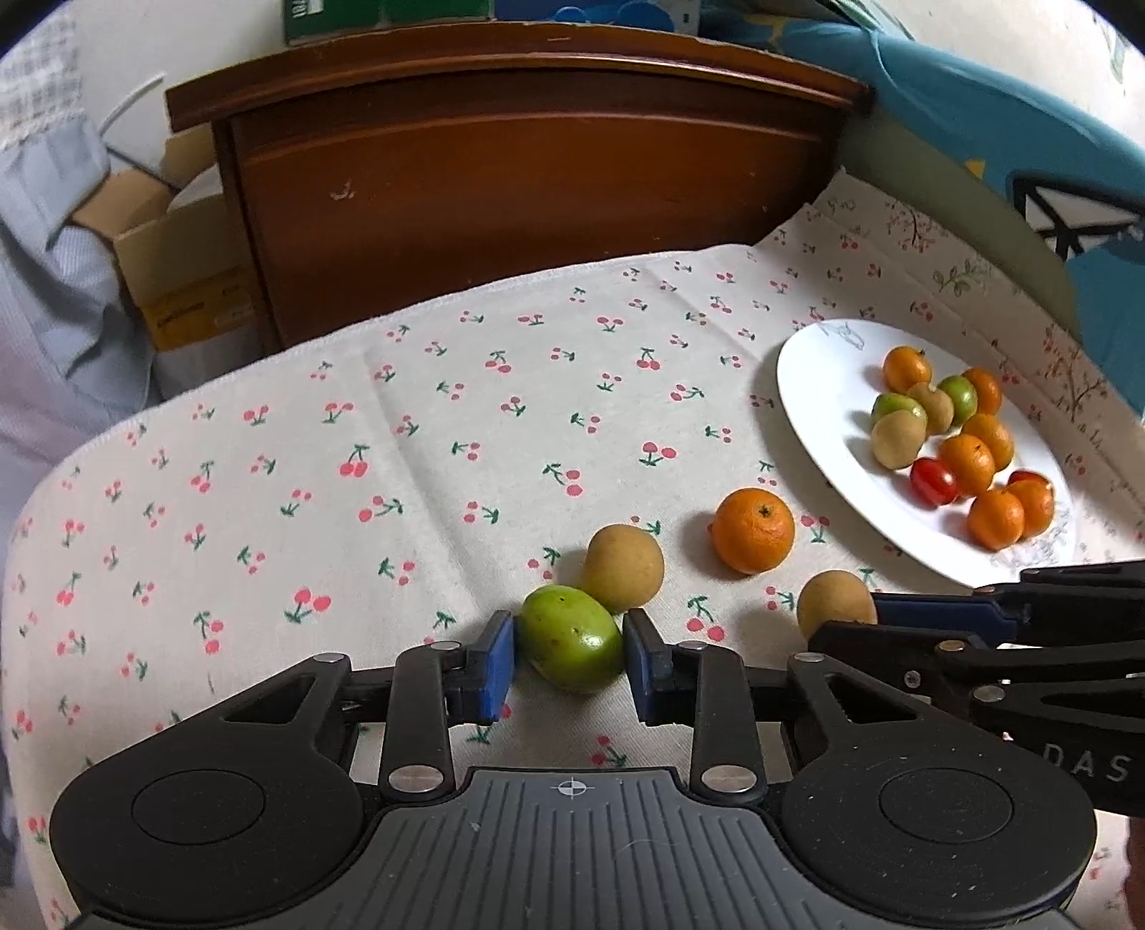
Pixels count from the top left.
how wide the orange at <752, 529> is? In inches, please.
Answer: 1.2 in
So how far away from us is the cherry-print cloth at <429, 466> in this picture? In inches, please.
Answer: 8.5 in
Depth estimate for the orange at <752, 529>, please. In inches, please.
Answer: 7.1 in
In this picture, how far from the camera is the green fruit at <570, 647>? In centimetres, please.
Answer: 14.7 cm
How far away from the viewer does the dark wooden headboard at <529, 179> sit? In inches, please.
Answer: 11.8 in
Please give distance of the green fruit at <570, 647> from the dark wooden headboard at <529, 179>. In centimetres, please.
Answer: 29.1 cm
